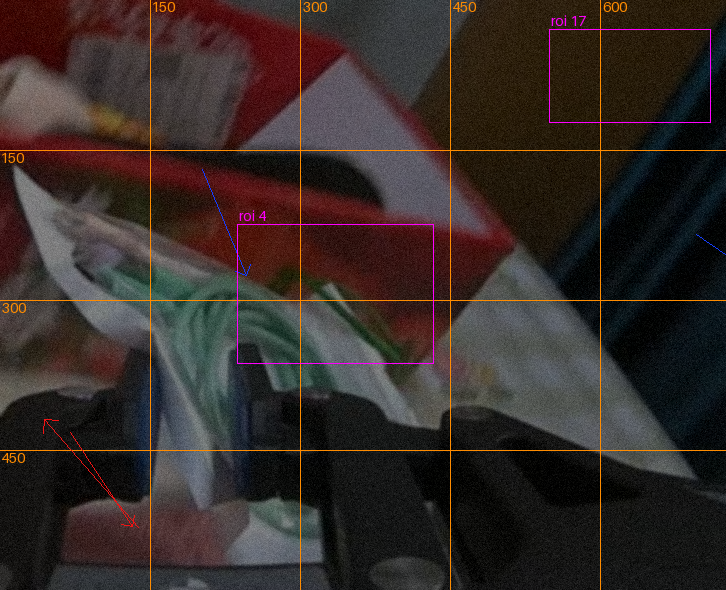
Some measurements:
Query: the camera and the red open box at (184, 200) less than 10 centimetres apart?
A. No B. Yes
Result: A.
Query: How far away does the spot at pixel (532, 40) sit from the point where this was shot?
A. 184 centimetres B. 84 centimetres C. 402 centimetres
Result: B.
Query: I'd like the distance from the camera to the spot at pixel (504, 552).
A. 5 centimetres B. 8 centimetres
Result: B.
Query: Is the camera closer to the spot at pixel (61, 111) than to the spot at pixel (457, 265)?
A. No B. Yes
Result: B.
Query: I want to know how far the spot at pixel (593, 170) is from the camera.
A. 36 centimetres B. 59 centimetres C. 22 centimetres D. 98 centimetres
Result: D.
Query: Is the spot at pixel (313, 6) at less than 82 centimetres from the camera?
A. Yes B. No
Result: B.
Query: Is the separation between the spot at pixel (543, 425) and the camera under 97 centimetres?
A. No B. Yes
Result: B.
